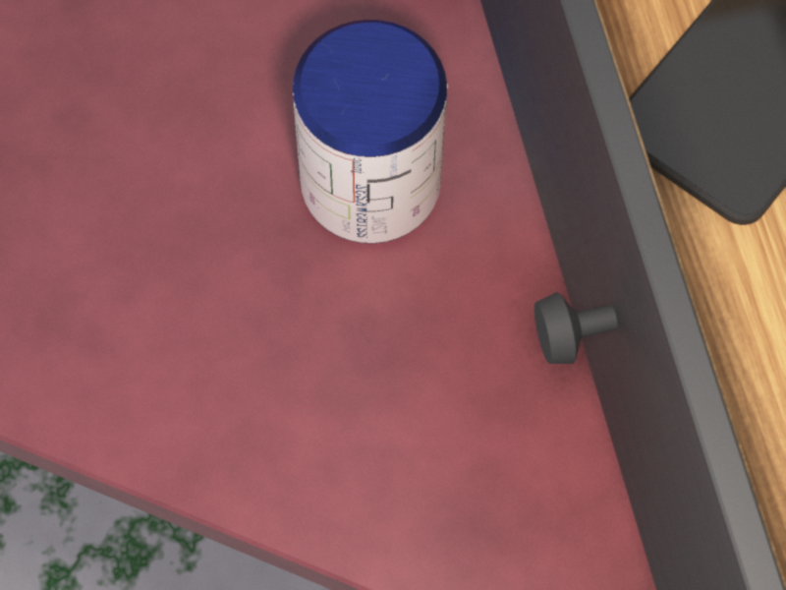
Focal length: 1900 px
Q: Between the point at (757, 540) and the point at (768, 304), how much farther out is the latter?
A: 18.5 cm
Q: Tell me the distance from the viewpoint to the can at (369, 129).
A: 89.6 cm
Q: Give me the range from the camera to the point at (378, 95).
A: 90.2 cm
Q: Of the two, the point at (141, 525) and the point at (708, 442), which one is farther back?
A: the point at (141, 525)
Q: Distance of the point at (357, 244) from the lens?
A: 99.3 cm
